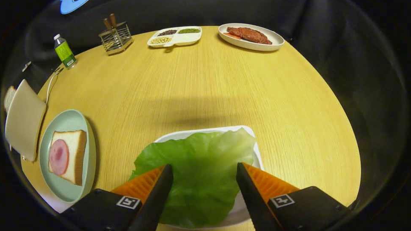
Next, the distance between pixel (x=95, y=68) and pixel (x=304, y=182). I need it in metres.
Approximately 0.603 metres.
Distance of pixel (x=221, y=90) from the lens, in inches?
Close to 9.3 inches.
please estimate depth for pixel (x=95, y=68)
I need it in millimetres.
Roughly 323 millimetres from the viewpoint.
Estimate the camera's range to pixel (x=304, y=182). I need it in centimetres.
Looks like 13.6 centimetres.
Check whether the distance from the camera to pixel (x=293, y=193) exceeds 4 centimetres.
Yes.
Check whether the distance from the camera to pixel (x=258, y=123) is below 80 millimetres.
No.
